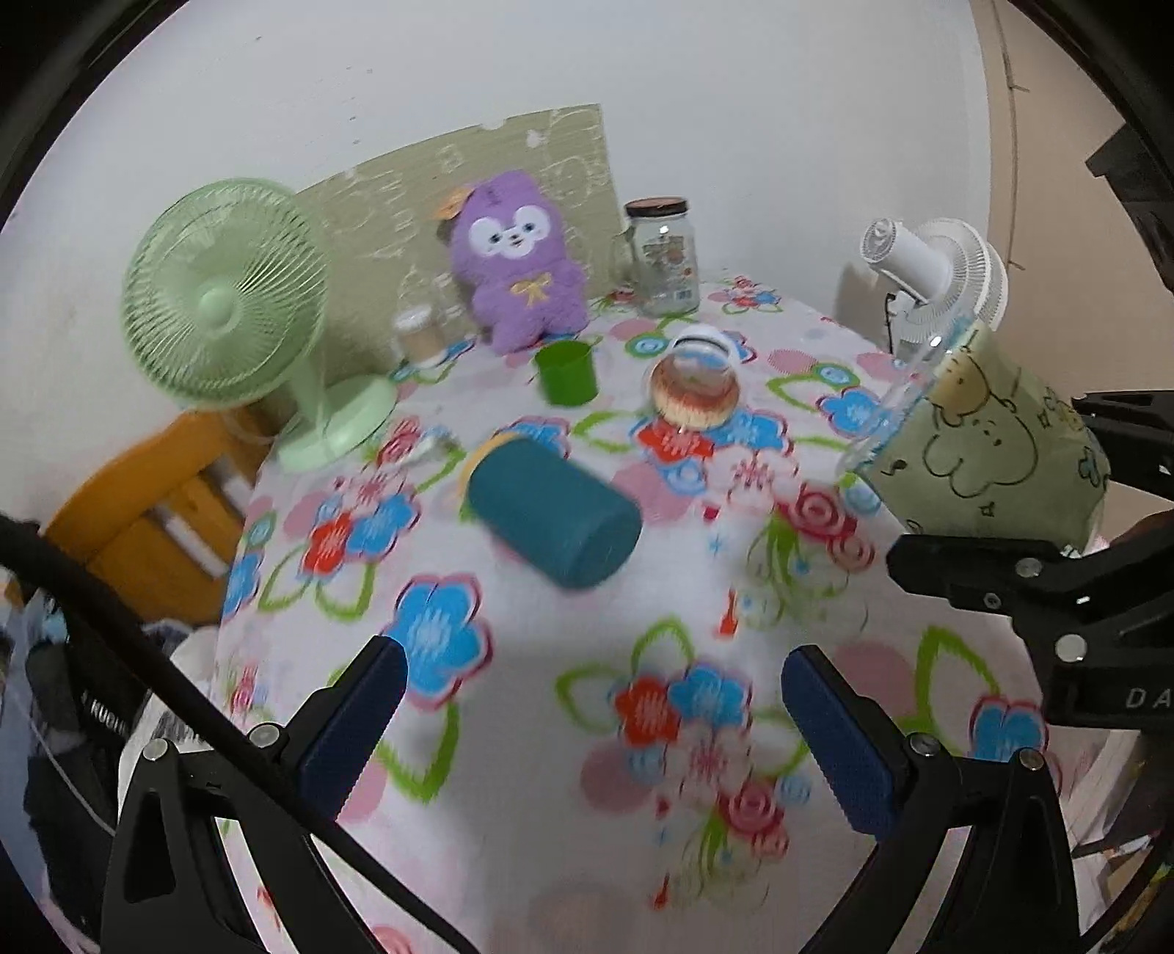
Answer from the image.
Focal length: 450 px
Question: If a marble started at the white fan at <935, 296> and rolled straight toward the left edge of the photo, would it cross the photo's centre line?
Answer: Yes.

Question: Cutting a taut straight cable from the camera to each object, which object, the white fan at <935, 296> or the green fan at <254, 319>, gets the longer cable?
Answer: The white fan.

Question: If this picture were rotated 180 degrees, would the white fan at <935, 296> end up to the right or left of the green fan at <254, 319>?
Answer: Left.

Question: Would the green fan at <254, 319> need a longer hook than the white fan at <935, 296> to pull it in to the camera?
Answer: No.

